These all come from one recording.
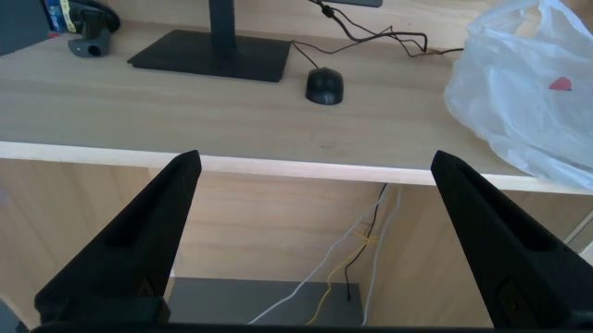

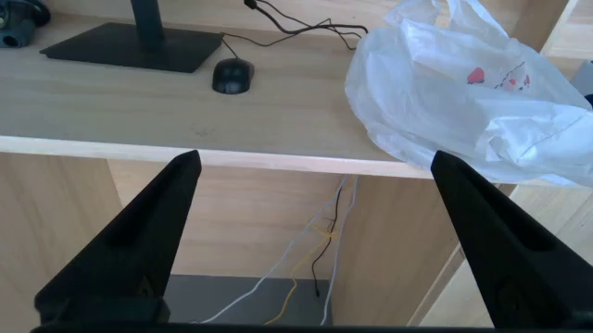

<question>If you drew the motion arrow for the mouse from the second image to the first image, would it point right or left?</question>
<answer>right</answer>
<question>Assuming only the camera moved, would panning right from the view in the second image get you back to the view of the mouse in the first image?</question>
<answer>no</answer>
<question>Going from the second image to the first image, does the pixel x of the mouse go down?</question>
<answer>no</answer>
